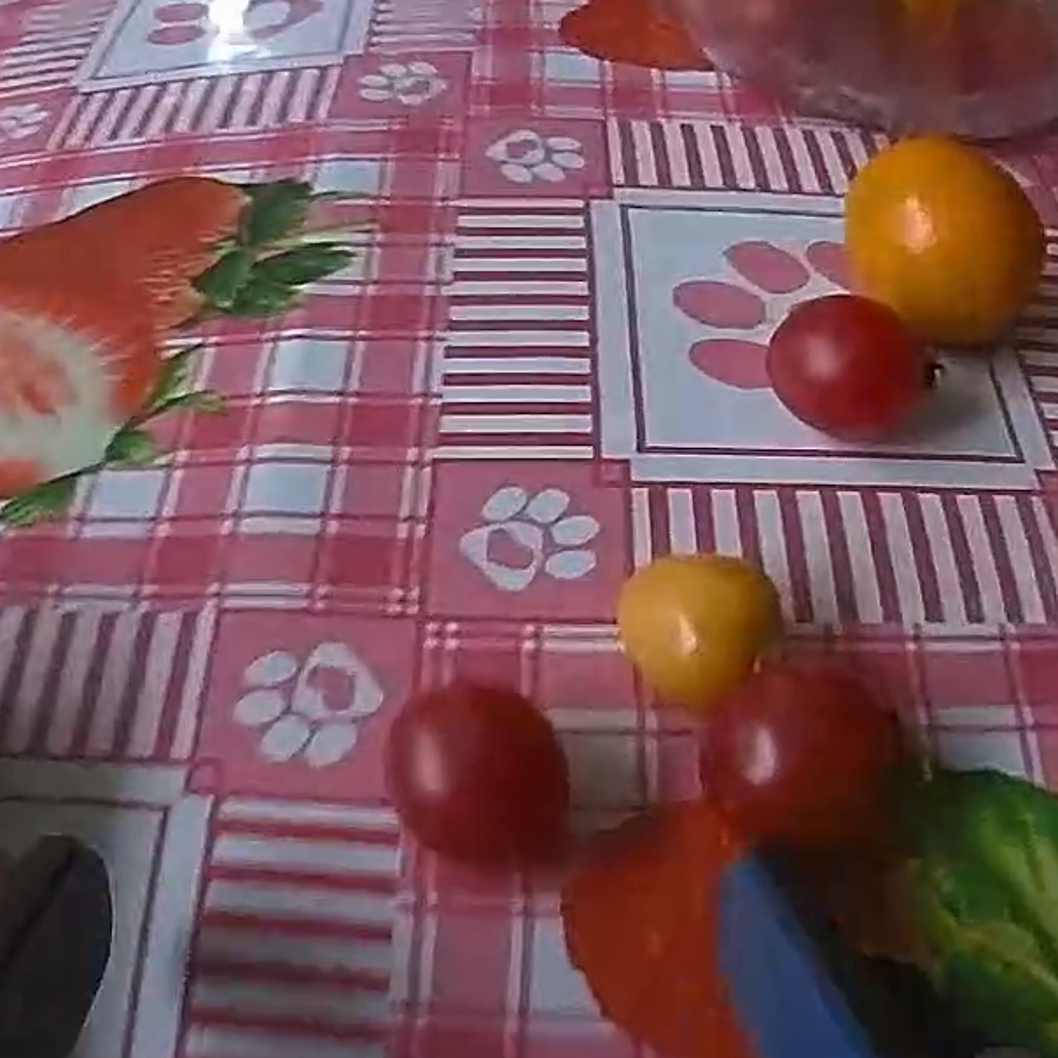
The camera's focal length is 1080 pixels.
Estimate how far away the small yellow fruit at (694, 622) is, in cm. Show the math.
Actual span ~ 2.0 cm
Edge pixels: (635, 670), (759, 571)
Span in the image = sqrt((759 - 635)**2 + (670 - 571)**2) = 159 px
Depth = focal length * actual span / span in the image = 1080 * 2.0 / 159 = 13.6 cm
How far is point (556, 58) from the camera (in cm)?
23.1
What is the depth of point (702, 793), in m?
0.134
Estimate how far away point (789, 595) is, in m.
0.149
